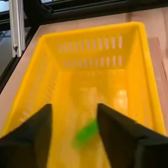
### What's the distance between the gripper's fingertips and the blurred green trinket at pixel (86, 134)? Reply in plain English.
Straight-line range from the fingertips to the blurred green trinket at pixel (86, 134): 2.3 inches.

